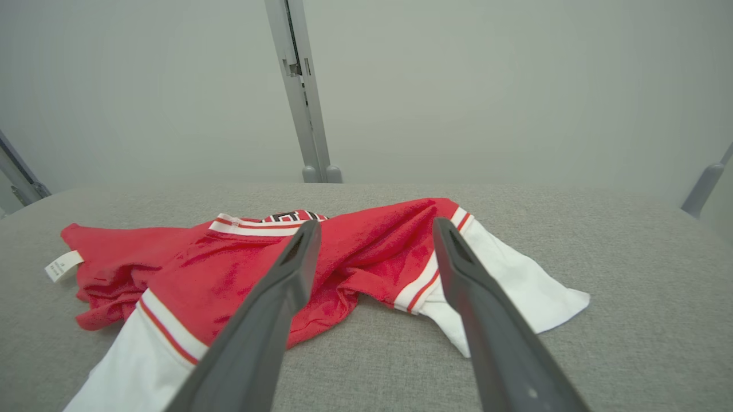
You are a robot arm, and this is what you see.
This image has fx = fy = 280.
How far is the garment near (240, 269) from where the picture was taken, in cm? 21.7
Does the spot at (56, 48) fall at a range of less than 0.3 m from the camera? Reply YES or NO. NO
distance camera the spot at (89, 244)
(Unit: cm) 29.0
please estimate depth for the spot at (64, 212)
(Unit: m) 0.424
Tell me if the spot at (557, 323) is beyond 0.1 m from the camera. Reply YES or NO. YES
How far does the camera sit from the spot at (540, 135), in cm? 64.5
